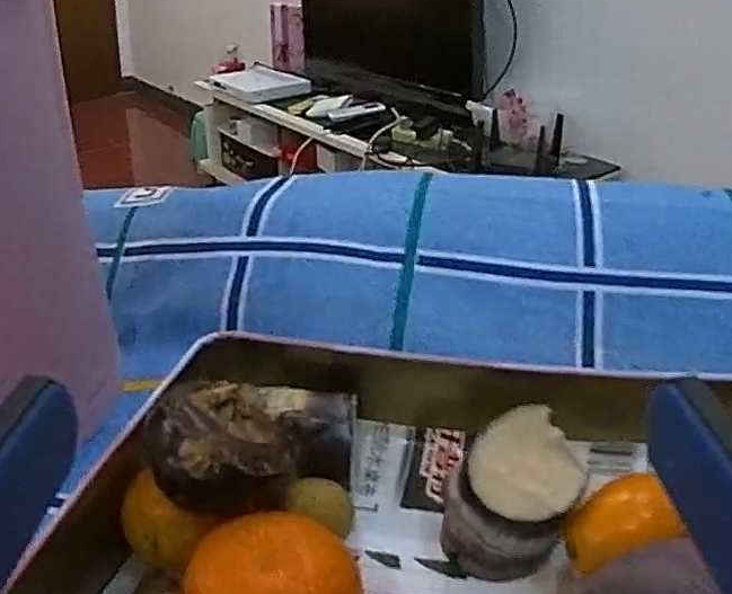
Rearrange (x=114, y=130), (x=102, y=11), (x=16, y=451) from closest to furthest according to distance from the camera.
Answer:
(x=16, y=451) < (x=114, y=130) < (x=102, y=11)

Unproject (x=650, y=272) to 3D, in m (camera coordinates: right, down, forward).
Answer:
(0.124, -0.008, 0.285)

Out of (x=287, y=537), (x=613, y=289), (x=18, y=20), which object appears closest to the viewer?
(x=287, y=537)

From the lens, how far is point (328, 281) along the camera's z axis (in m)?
0.30

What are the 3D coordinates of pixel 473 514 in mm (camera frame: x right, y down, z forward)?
(30, 63, 191)

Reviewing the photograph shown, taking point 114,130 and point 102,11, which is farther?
point 102,11

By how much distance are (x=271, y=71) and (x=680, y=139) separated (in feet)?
4.67

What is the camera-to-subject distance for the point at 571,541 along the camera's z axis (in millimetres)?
187

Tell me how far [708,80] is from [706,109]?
0.06m

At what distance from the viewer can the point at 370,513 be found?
0.23 metres

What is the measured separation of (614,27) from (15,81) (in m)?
1.49

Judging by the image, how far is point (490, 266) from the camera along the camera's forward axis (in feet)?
0.97

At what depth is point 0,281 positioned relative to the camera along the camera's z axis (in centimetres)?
21.3

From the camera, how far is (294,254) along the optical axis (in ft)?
1.02

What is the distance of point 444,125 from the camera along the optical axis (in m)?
1.65

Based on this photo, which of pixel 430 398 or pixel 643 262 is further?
pixel 643 262

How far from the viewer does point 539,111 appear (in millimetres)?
1613

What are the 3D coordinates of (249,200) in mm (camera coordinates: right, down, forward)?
(-58, -48, 338)

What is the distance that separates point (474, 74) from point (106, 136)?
2360 millimetres

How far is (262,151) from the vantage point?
218.3 cm

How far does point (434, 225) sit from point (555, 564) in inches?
6.38

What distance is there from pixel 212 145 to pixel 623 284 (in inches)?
92.62

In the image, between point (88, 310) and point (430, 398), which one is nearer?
point (430, 398)
